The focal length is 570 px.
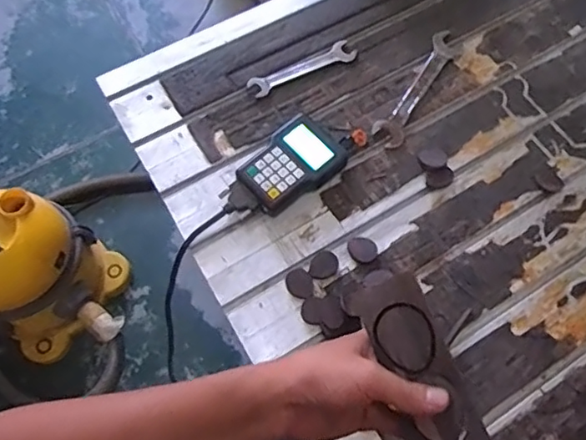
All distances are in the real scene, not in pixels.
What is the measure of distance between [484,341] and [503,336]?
1.12 inches

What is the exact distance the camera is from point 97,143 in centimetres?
174.7

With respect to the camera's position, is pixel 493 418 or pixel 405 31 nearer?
pixel 493 418

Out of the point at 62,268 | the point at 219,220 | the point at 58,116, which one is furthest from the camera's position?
the point at 58,116

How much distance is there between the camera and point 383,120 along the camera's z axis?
2.930 ft

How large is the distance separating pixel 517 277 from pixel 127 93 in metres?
0.672

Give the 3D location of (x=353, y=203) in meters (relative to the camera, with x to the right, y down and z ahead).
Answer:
(0.092, -0.027, 0.847)

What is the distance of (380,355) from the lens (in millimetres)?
414

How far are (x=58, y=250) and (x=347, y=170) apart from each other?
2.398ft

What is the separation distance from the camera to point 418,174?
2.822 feet

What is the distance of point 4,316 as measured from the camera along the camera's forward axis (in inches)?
52.60

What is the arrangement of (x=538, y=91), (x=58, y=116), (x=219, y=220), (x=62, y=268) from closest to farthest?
(x=219, y=220) → (x=538, y=91) → (x=62, y=268) → (x=58, y=116)

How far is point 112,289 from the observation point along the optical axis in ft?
5.118

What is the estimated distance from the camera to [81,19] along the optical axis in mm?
1976

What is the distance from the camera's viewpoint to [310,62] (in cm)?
94.1

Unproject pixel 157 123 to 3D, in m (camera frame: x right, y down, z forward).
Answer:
(-0.215, -0.156, 0.910)

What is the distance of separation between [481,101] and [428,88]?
0.292ft

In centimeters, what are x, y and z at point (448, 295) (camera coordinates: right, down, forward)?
(21.8, 10.3, 78.9)

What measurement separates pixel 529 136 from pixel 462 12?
0.864 feet

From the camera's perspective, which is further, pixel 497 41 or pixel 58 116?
pixel 58 116

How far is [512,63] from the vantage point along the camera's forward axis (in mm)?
946

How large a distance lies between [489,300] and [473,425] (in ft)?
0.538

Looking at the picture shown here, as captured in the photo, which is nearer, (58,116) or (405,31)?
(405,31)
